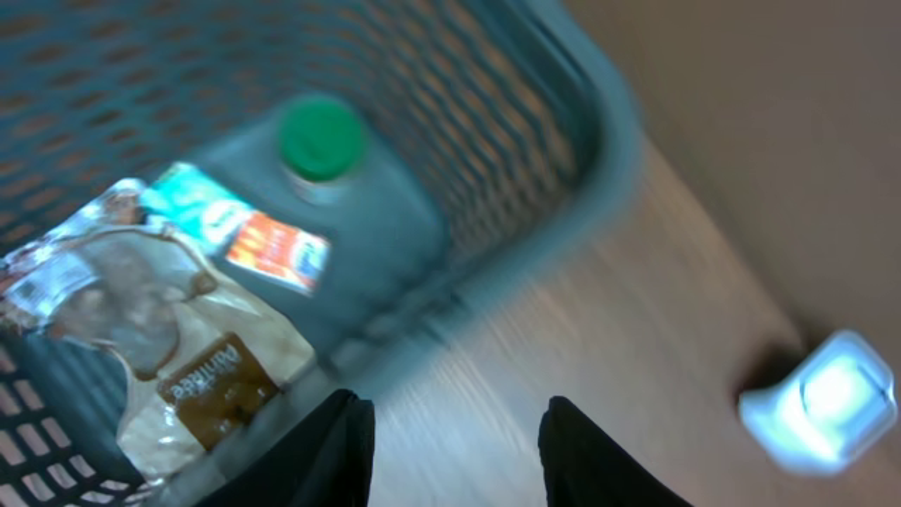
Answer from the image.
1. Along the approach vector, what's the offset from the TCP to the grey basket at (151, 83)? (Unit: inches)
That'd be 11.2 inches.
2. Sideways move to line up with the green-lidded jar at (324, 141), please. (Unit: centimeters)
For the green-lidded jar at (324, 141): 10.6 centimeters left.
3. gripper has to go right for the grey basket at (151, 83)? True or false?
False.
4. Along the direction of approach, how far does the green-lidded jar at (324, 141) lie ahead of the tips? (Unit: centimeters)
31.1 centimeters along the approach axis.
